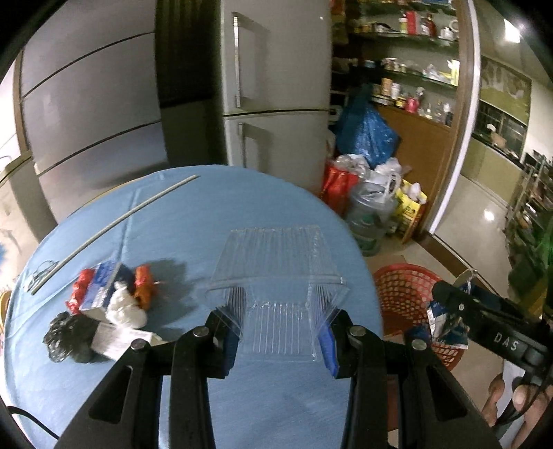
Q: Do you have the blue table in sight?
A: yes
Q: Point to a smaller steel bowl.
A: The camera can't see the smaller steel bowl from here.
